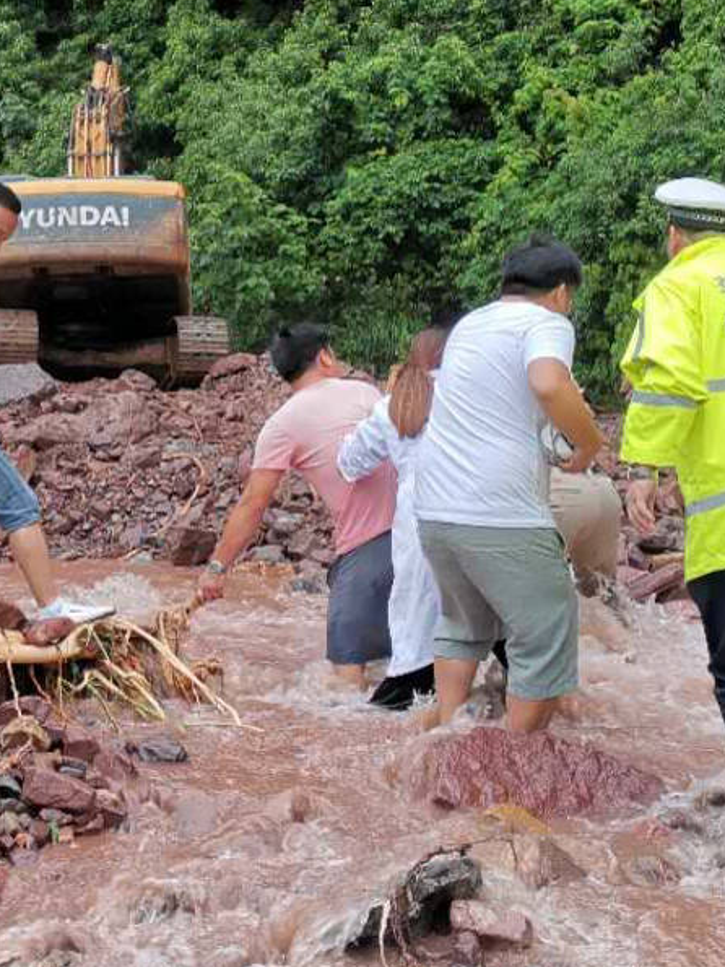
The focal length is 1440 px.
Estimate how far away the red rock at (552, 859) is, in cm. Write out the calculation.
Opposite edges: (514, 869), (583, 869)
Actual span ≈ 15.7 cm
Span in pixels = 583 − 514 = 69 px
Depth = focal length × actual span / span in pixels = 1440 × 15.7 / 69 = 327.7 cm
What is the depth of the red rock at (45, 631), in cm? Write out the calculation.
Opposite edges: (22, 634), (73, 631)
Actual span ≈ 15.4 cm
Span in pixels = √((73 − 22)² + (634 − 631)²) = 51 px
Depth = focal length × actual span / span in pixels = 1440 × 15.4 / 51 = 434.8 cm
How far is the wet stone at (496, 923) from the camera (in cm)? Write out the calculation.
Opposite edges: (449, 914), (533, 932)
Actual span ≈ 17.1 cm
Span in pixels = √((533 − 449)² + (932 − 914)²) = 86 px
Depth = focal length × actual span / span in pixels = 1440 × 17.1 / 86 = 286.3 cm
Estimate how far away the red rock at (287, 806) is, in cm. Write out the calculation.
Opposite edges: (266, 807), (313, 806)
Actual span ≈ 12.3 cm
Span in pixels = √((313 − 266)² + (807 − 806)²) = 47 px
Depth = focal length × actual span / span in pixels = 1440 × 12.3 / 47 = 376.9 cm
